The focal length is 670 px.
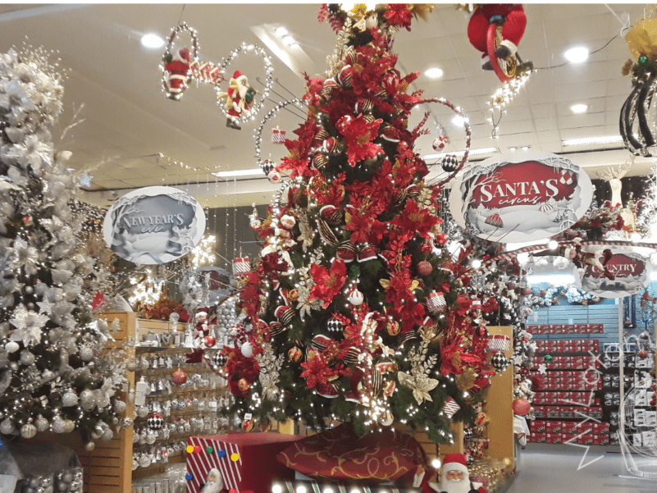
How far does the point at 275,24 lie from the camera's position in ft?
19.3

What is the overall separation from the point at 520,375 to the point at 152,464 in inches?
163

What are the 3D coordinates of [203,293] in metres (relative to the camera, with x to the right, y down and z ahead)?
(-1.40, 0.52, 7.43)

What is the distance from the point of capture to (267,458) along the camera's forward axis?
352 centimetres

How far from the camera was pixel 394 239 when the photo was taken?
3220 millimetres

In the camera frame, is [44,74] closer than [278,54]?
Yes

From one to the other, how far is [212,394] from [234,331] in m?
2.89

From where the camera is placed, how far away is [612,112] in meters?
8.01

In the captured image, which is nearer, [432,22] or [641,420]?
[432,22]

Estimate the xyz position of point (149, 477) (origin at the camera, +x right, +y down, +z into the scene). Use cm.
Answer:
(-152, 196, 564)

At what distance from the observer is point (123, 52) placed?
20.7 feet

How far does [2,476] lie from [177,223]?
2.15 m

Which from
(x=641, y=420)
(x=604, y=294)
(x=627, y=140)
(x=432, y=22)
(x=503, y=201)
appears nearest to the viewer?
(x=627, y=140)

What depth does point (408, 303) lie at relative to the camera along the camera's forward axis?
316 centimetres

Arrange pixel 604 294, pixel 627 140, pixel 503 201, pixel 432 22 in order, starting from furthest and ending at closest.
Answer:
pixel 604 294
pixel 432 22
pixel 503 201
pixel 627 140

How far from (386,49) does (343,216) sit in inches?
37.0

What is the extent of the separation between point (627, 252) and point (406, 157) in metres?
4.73

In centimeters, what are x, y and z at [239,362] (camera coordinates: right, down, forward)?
(-46, 60, 345)

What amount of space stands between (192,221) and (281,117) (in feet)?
10.7

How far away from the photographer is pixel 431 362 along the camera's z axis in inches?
123

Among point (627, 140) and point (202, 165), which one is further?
point (202, 165)

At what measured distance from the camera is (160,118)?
8166 millimetres

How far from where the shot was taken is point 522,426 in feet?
24.2
